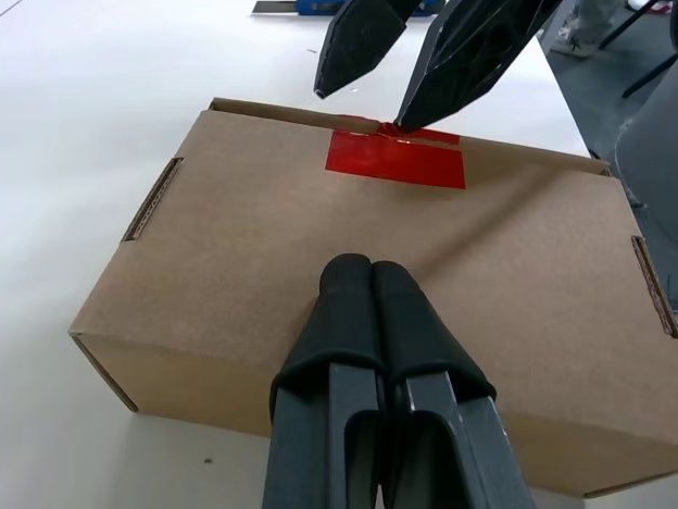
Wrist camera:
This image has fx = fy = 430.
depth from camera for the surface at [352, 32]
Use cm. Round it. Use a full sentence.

In this image, the depth of the surface at [352, 32] is roughly 15 cm.

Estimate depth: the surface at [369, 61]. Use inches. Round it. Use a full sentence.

The camera is separated from the surface at [369, 61] by 6 in.

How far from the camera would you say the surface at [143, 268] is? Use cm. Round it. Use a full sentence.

The camera sees the surface at [143, 268] at a depth of 10 cm.

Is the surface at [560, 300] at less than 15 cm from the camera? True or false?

true

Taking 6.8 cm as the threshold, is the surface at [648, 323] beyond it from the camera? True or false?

true

